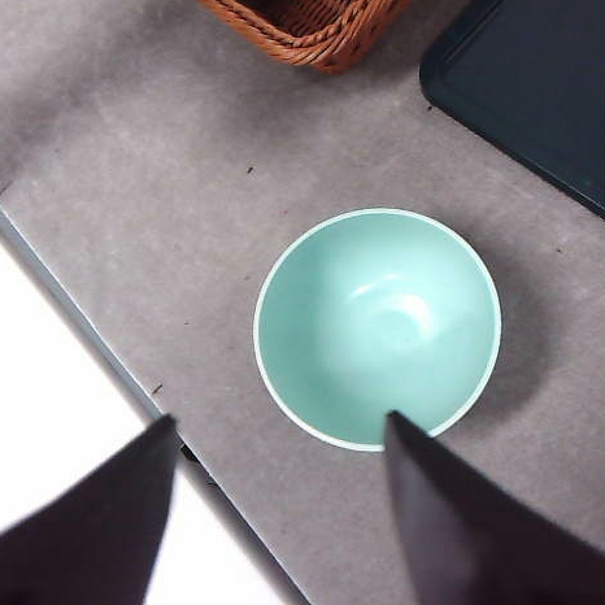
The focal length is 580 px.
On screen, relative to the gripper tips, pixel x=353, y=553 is lower.
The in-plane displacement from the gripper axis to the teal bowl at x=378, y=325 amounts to 56 mm right and 64 mm down.
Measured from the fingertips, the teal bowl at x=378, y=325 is 213 mm away.
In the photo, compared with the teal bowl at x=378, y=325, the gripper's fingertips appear lower.
